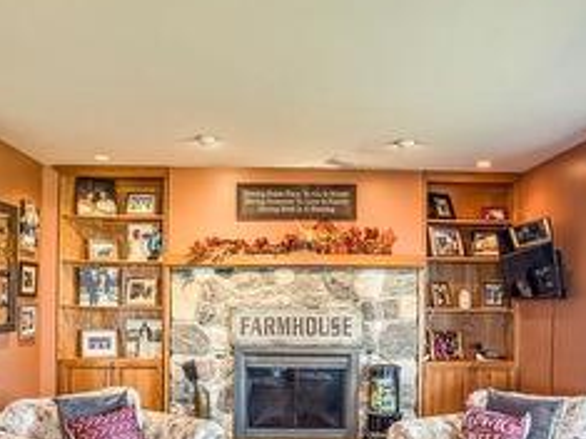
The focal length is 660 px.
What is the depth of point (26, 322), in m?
4.96
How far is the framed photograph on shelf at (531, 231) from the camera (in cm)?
479.3
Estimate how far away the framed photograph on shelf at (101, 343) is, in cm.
541.4
